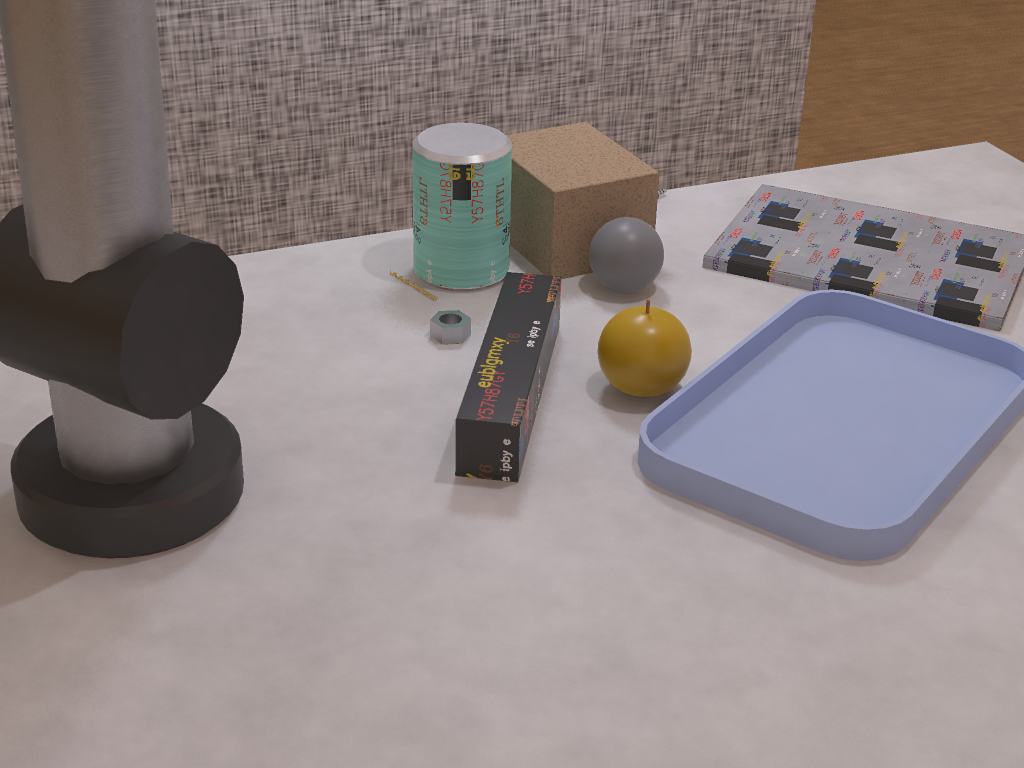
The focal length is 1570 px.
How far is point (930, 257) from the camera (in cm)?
123.4
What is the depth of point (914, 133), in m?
3.778
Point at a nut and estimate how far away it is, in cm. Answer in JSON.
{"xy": [450, 327], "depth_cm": 111.2}
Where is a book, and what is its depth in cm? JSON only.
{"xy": [873, 254], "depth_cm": 123.6}
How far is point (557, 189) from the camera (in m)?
1.172
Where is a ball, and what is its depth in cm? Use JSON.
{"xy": [626, 254], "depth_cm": 115.8}
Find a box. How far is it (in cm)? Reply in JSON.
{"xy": [573, 194], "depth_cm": 117.8}
